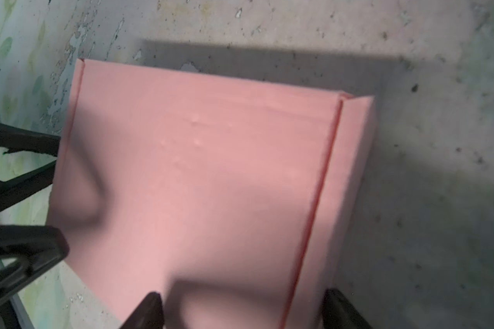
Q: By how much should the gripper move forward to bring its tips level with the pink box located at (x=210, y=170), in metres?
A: Approx. 0.019 metres.
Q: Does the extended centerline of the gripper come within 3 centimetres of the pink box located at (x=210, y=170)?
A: No.
